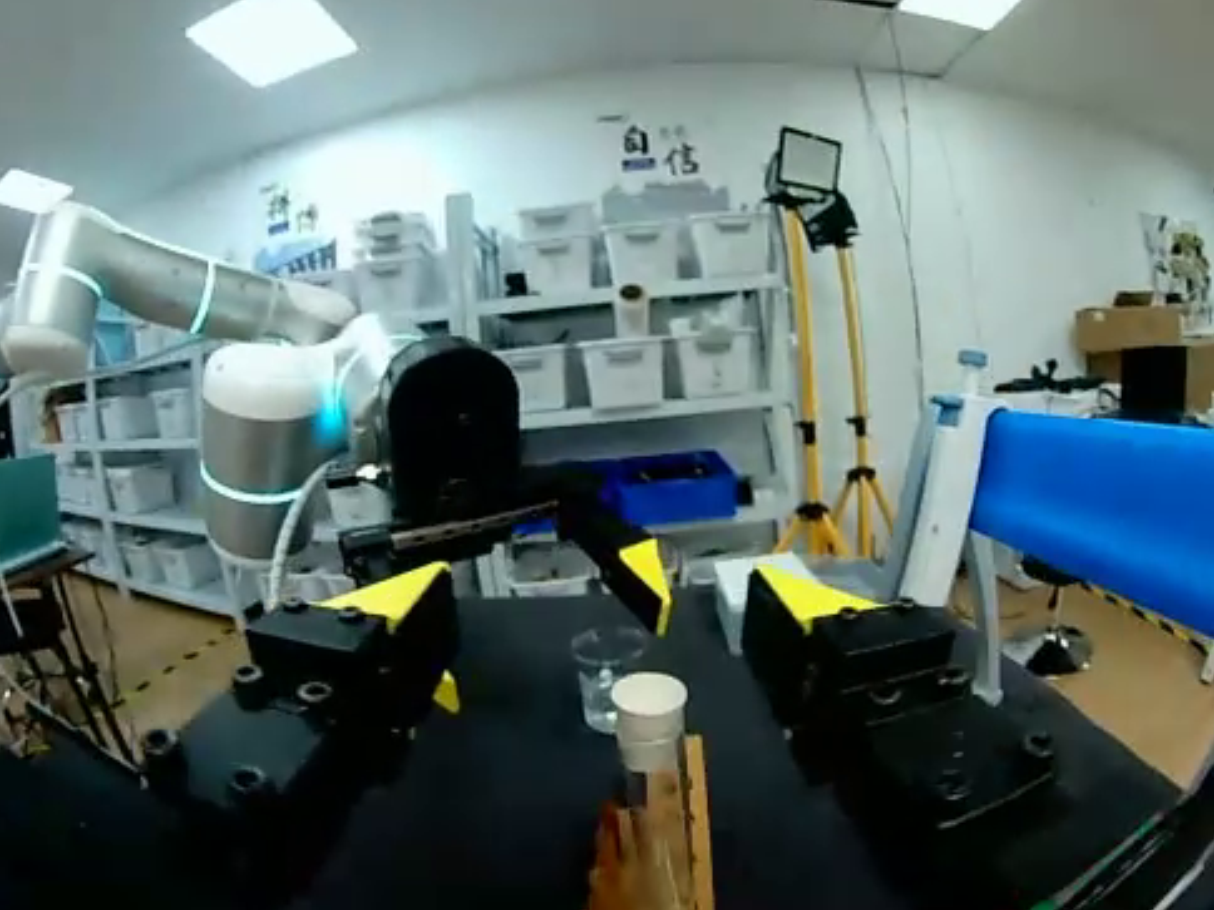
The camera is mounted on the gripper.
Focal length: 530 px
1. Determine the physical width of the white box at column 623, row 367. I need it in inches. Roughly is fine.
10 in.
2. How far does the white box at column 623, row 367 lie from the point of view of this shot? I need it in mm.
1774 mm.
